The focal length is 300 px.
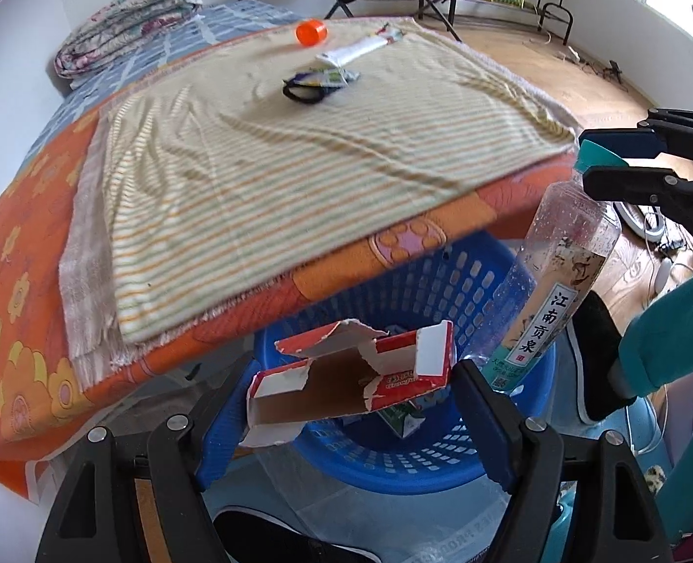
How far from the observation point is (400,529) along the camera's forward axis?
33.2 cm

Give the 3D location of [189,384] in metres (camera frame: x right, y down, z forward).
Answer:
(-0.273, 0.178, 0.452)

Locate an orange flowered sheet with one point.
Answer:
(19, 317)

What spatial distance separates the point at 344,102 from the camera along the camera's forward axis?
27.2 cm

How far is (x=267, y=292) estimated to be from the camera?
186 millimetres

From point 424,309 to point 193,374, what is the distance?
382 millimetres

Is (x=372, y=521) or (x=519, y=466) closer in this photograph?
(x=519, y=466)

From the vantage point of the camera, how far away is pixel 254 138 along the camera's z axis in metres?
0.248

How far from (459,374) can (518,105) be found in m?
0.362

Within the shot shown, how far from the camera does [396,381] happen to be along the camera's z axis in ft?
0.306

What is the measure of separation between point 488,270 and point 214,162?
0.923ft

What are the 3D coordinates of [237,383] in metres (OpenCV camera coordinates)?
(-0.036, 0.033, 0.091)

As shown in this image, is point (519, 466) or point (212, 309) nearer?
point (519, 466)

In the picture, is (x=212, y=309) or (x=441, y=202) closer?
(x=212, y=309)

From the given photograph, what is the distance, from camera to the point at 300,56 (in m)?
0.344

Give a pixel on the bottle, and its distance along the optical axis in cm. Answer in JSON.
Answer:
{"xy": [559, 287], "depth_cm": 13.0}

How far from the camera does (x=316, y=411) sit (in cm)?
8.9

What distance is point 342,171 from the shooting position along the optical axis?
0.227 meters

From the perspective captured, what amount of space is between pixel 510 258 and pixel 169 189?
0.315 meters

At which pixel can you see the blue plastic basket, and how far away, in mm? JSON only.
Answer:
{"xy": [475, 287], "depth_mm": 315}
